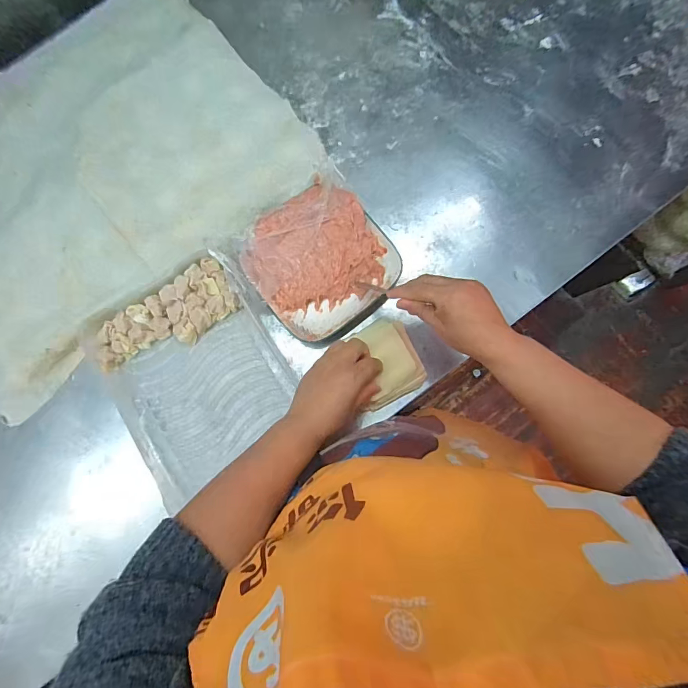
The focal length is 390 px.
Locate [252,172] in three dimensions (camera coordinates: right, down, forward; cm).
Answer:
(-13.1, -24.5, 54.0)

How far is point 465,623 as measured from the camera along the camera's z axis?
188 mm

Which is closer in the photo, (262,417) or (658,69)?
(262,417)

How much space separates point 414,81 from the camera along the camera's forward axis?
1.876 feet

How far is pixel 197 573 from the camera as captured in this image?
290 mm

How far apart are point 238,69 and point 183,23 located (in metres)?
0.13

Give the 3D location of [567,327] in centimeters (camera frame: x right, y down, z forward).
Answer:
(69.2, -5.5, 124.9)

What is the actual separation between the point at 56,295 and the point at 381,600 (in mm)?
550

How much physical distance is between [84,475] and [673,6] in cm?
107.5

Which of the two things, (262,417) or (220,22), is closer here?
(262,417)

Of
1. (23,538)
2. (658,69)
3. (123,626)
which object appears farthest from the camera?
(658,69)

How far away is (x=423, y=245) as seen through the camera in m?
0.55

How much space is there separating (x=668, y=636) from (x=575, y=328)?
1.25m

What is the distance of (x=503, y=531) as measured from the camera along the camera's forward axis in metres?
0.22

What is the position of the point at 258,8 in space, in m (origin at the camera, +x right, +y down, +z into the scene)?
(-0.135, -0.525, 0.584)

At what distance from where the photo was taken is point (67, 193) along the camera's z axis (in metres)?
0.53

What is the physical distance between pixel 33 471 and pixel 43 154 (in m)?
0.45

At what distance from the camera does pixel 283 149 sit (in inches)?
21.37

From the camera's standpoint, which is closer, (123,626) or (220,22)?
(123,626)

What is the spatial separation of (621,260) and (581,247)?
76.3 centimetres

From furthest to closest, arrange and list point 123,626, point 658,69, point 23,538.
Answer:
1. point 658,69
2. point 23,538
3. point 123,626

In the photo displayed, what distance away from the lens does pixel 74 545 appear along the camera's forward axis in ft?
1.66

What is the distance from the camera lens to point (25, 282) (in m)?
0.51
